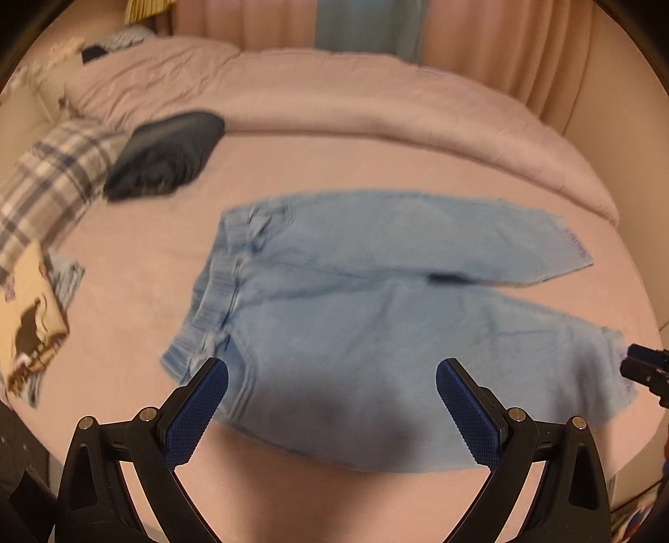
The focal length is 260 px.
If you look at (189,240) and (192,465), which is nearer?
(192,465)

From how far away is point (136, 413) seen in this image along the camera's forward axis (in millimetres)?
174

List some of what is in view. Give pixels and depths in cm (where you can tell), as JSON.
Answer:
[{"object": "plaid pillow", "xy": [45, 196]}, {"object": "folded dark garment", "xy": [163, 154], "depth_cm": 30.7}, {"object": "rumpled pink duvet", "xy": [334, 96], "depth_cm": 42.9}]

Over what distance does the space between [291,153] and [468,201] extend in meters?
0.321

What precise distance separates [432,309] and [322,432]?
0.159 metres

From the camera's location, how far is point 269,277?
0.248m

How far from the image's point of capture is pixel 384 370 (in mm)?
213

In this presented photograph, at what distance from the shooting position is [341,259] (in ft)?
0.900

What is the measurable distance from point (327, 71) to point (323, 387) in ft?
2.867

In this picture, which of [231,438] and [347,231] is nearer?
[231,438]

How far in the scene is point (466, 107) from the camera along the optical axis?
0.520 m

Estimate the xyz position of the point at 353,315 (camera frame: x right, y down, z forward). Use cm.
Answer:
(1.8, 2.8, 23.9)

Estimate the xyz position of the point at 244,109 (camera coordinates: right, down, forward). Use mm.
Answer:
(-186, -368, 428)

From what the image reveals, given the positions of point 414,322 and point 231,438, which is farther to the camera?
point 414,322

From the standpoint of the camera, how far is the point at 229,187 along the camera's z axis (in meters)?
0.360

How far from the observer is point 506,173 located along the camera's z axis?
0.464 meters

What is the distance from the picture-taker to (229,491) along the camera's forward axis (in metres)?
0.150

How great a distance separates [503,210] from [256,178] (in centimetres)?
42.7
